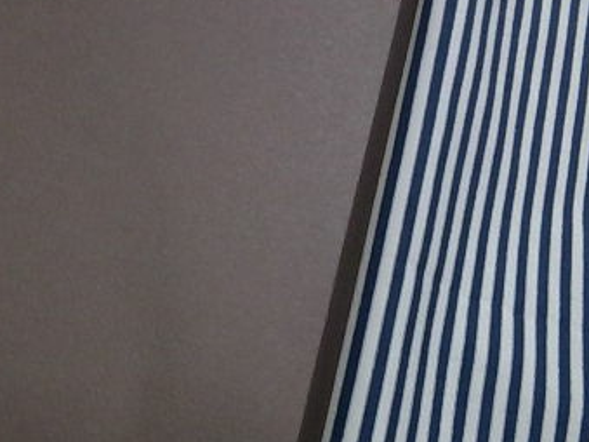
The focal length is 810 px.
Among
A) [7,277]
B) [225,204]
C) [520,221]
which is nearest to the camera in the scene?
[7,277]

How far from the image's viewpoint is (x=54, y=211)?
0.18 m

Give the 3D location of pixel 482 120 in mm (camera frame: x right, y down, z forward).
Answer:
(51, -27, 222)

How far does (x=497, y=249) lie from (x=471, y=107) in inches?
1.56

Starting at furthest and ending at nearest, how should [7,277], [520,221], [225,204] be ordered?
[520,221] → [225,204] → [7,277]

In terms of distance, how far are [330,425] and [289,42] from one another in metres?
0.10

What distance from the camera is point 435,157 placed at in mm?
214

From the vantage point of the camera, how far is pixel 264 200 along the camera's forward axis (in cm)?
19.5

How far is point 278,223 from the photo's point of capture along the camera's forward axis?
0.20 metres

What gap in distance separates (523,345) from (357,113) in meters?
0.07

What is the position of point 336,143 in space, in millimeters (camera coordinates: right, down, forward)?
(10, -19, 206)

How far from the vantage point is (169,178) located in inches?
7.42

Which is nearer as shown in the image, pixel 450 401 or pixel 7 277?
pixel 7 277

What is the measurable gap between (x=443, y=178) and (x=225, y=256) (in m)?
0.06

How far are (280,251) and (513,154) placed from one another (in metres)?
0.07

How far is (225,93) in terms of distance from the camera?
7.83 inches

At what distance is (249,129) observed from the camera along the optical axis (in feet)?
0.65

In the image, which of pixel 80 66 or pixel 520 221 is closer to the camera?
pixel 80 66

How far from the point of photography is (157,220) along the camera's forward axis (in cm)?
18.5

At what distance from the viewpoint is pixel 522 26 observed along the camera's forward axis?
9.26 inches

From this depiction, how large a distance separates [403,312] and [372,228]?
2.2 cm

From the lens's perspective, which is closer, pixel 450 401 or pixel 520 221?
pixel 450 401

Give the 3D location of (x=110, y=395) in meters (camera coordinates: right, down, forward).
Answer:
(-0.039, 0.037, 0.170)
